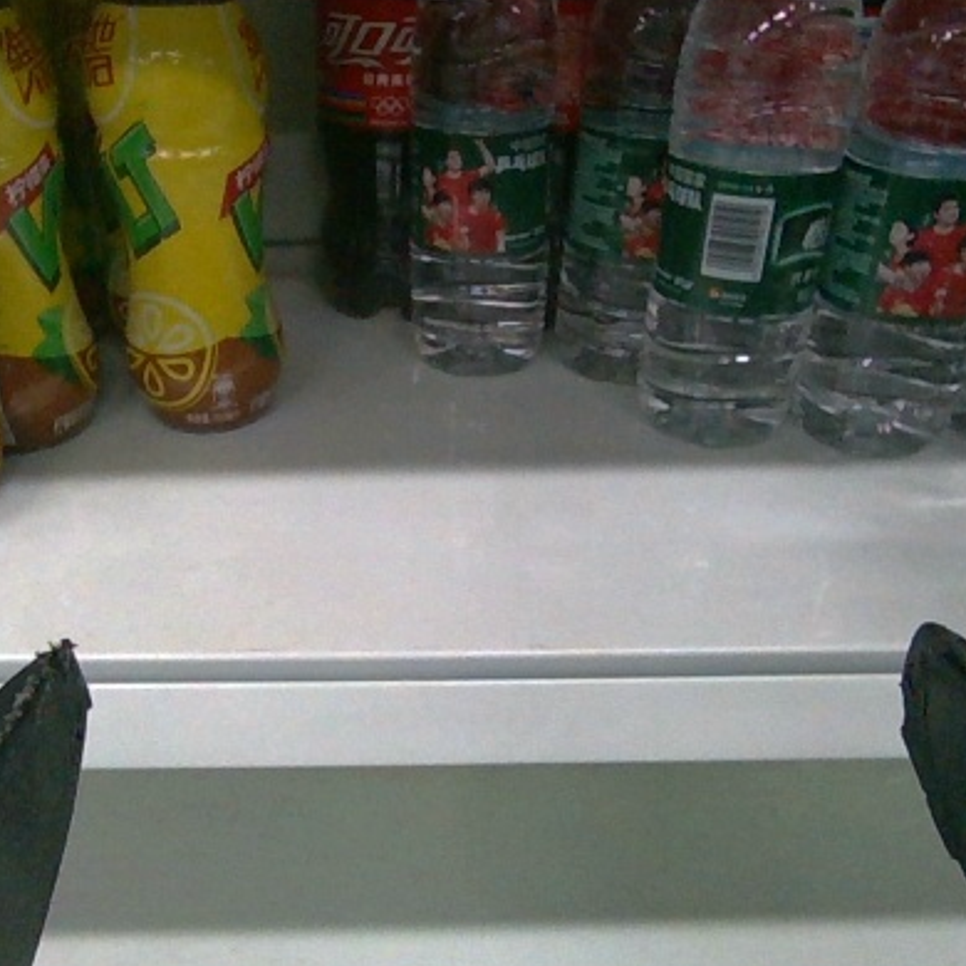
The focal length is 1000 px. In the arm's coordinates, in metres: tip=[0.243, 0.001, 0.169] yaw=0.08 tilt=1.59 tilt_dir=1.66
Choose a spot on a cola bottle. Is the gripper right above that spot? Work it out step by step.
Cola bottle: pixel (372, 95)
Where the gripper would land: below the picture
Offset right in the picture ≈ -0.022 m
Offset up in the picture ≈ 0.411 m
Picture right, in the arm's axes = (cos(yaw), sin(yaw)) = (cos(0.08), sin(0.08)) = (0.997, 0.080)
Picture up, in the arm's axes = (-sin(yaw), cos(yaw)) = (-0.080, 0.997)
Move = offset right × picture right + offset up × picture up = -0.022 × (0.997, 0.080) + 0.411 × (-0.080, 0.997) = (-0.055, 0.408) m
Goal = tip + move = (0.243, 0.001) + (-0.055, 0.408) = (0.188, 0.409) m
Length of the move = √((-0.055)² + 0.408²) = 0.412 m
Lined up (within 0.02 m)? 0.412 ≥ 0.02, so no
